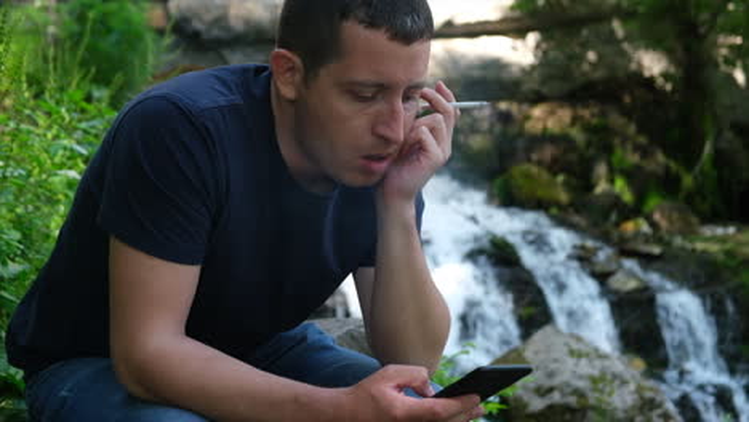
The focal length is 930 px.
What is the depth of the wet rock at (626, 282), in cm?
838.3
